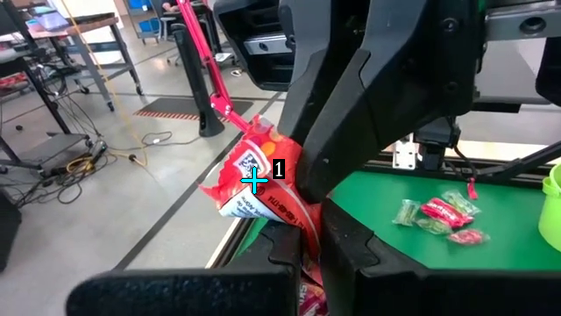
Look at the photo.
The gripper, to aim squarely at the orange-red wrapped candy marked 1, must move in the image up.
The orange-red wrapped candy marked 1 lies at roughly 3.4 in from the camera.
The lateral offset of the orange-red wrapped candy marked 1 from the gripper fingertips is 0.7 in to the left.
